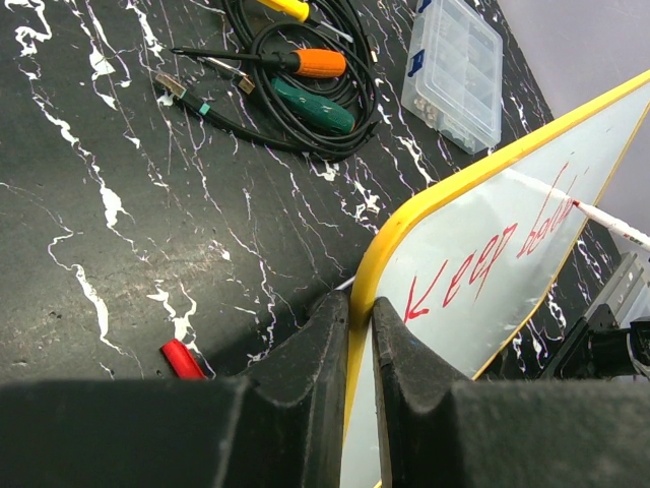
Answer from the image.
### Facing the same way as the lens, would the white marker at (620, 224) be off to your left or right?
Right

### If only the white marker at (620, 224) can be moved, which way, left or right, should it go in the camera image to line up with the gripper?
Left

